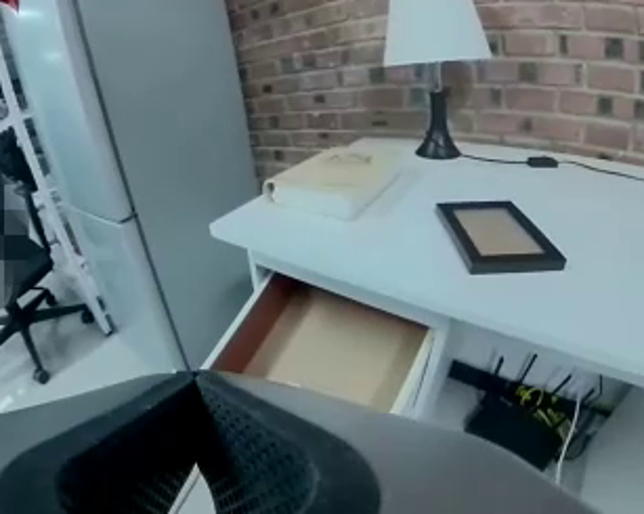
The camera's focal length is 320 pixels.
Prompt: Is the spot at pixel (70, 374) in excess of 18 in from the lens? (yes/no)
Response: Yes.

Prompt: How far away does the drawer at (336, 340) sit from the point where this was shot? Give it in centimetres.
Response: 59.2

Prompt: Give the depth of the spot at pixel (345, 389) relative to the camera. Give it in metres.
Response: 0.537

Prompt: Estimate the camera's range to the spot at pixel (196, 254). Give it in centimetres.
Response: 92.0

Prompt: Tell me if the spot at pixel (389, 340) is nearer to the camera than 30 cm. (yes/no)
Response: No.

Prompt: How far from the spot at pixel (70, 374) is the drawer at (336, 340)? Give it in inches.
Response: 45.8

